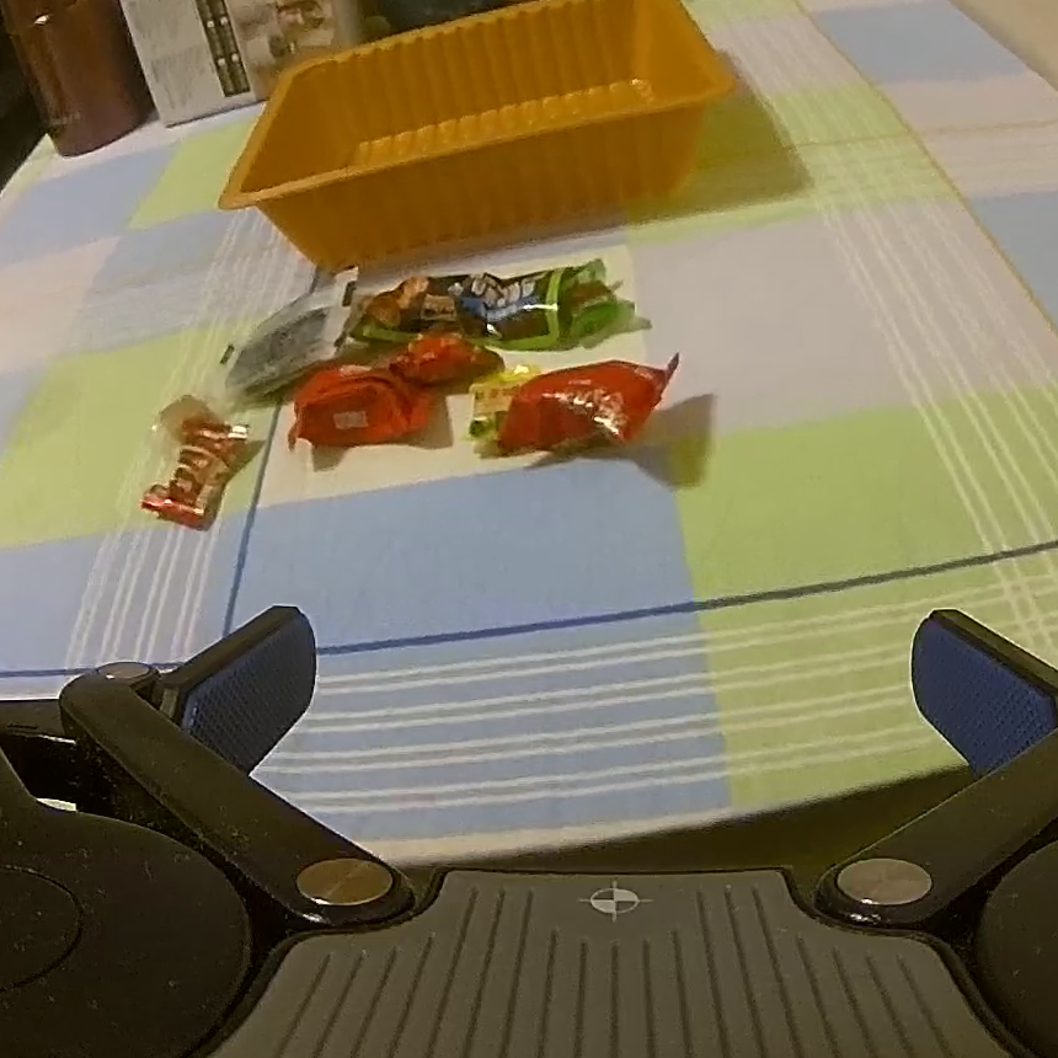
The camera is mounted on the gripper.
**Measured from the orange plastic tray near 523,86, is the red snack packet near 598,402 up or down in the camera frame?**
Down.

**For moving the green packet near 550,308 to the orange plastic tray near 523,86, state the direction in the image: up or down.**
Up.

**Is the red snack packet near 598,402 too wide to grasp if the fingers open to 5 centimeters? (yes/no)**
No.

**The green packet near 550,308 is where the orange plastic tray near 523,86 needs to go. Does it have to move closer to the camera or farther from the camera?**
Closer.

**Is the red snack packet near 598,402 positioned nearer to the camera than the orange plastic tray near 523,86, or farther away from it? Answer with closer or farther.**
Closer.

